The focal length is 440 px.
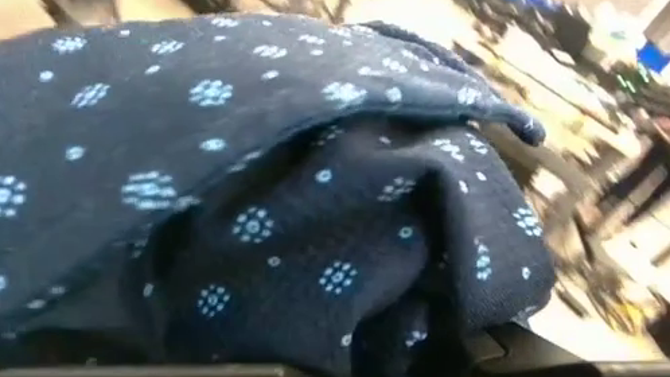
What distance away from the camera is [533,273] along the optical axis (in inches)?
3.09

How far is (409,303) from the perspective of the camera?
73mm

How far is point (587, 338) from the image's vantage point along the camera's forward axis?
2507 millimetres

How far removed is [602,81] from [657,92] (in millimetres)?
389

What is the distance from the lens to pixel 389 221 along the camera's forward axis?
2.84 inches

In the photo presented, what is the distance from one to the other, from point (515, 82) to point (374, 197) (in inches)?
120.85

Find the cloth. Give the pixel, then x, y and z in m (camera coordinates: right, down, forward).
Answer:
(245, 194), at (-0.014, 0.001, 0.069)

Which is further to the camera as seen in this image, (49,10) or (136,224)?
(49,10)

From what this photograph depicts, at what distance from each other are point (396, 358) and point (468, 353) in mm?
15

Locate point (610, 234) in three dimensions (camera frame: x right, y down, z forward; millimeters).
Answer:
(2108, 356, 3292)

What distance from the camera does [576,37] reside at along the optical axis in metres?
3.33

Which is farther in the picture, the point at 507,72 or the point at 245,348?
the point at 507,72

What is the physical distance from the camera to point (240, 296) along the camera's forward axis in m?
0.07

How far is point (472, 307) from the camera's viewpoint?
0.07 meters

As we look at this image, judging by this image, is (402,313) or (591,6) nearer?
(402,313)

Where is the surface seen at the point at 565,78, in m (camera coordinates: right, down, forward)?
(1.555, -0.737, 2.944)

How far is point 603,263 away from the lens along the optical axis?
9.954ft

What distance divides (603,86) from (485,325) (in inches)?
144.88
